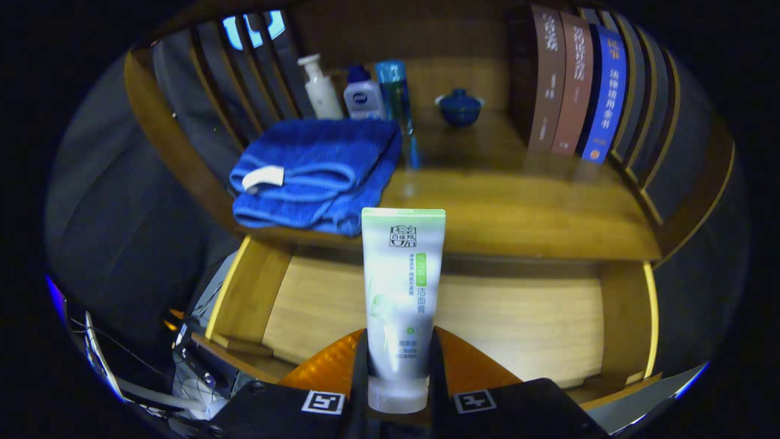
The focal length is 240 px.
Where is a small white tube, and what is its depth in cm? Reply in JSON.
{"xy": [404, 232], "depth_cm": 11.9}
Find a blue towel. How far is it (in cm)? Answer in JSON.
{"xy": [334, 154], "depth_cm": 22.6}
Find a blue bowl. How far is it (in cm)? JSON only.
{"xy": [459, 106], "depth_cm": 29.2}
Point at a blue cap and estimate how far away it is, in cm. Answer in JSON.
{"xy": [390, 68], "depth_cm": 23.8}
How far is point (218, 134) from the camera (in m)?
0.780
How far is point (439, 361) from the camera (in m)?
0.093
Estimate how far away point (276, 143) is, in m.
0.249
